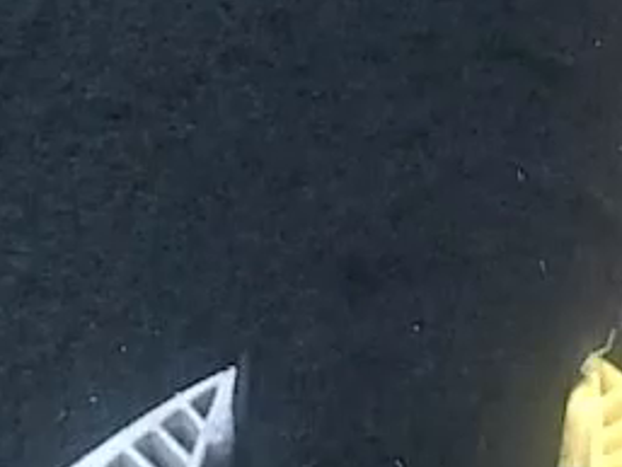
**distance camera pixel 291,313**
19.4 cm

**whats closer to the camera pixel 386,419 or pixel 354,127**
pixel 386,419

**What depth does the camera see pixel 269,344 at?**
19.1 cm

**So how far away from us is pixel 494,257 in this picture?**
20.6 cm

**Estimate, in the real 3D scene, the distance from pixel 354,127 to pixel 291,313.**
4.3 cm

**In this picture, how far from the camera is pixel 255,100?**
21.6 cm

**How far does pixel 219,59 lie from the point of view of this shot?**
22.0 cm

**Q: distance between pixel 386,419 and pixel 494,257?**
4.0 cm

